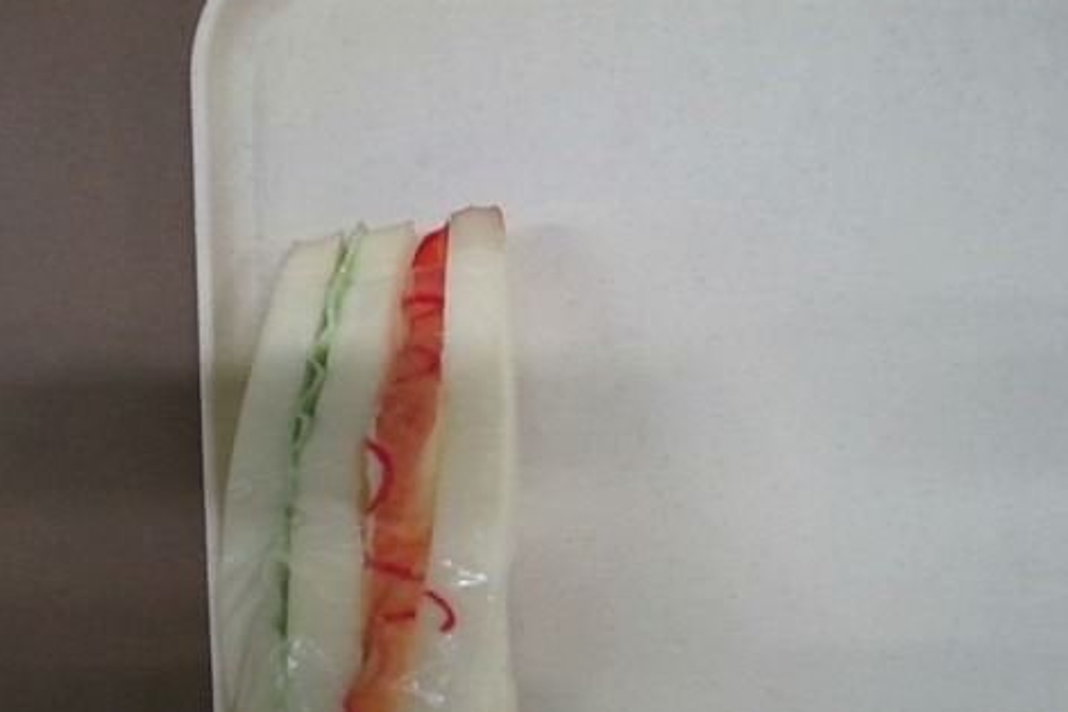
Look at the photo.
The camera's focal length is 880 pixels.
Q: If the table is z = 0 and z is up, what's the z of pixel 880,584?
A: 0.0 cm
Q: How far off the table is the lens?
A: 20.9 cm
